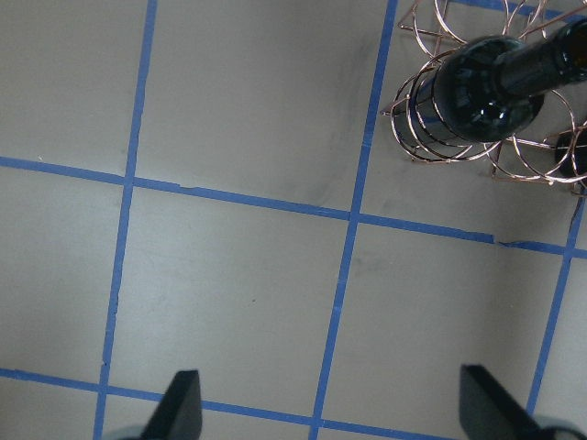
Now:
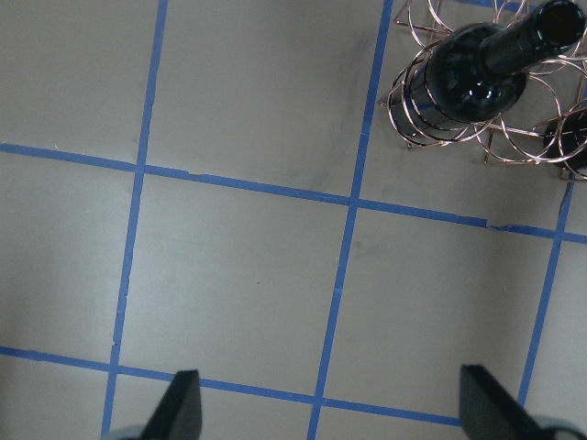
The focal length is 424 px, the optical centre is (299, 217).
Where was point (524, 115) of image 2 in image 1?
[534, 125]
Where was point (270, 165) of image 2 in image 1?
[266, 178]
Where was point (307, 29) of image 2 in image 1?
[305, 34]
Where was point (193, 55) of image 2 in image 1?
[184, 61]
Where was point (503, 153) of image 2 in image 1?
[513, 168]
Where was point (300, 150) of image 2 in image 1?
[298, 162]
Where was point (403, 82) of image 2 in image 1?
[408, 96]
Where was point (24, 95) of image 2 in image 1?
[5, 104]
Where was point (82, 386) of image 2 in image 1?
[70, 407]
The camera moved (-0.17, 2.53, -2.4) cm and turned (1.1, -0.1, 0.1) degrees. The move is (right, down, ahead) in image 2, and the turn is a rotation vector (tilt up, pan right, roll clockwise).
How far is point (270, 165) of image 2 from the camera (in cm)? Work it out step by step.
Match in image 1: (266, 178)
Lens distortion: small
Without the rotation = (266, 178) rotated by (-1.1, 0.1, -0.1) degrees = (267, 186)
Parallax in y = 186 - 165 = 21 px
Pixels from centre = 186 - 217 = -31 px
Depth = (focal length × move down - pixels from centre × move ahead) / parallax = (424 × 2.53 - (-31) × (-2.4)) / 21 = (1072.72 - 74.4) / 21 = 998.32 / 21 = 47.5 cm
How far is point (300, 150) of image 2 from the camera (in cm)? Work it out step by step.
Match in image 1: (298, 162)
Lens distortion: small
Without the rotation = (298, 162) rotated by (-1.1, 0.1, -0.1) degrees = (299, 170)
Parallax in y = 170 - 150 = 20 px
Pixels from centre = 170 - 217 = -47 px
Depth = (focal length × move down - pixels from centre × move ahead) / parallax = (424 × 2.53 - (-47) × (-2.4)) / 20 = (1072.72 - 112.8) / 20 = 959.92 / 20 = 48.0 cm
